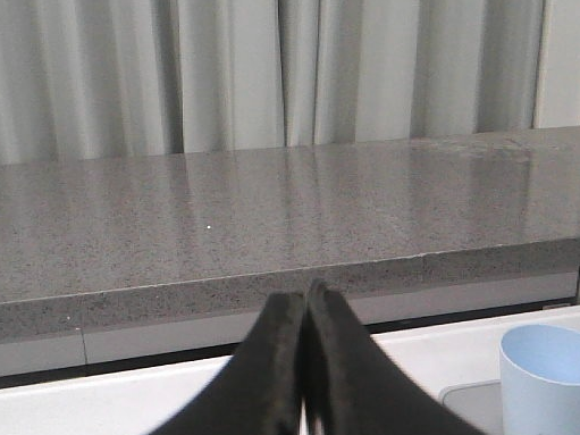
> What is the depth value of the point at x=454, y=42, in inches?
about 47.9 in
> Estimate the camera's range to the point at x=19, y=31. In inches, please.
about 41.1 in
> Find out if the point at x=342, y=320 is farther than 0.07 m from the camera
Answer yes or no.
yes
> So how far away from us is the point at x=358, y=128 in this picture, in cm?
about 125.1 cm
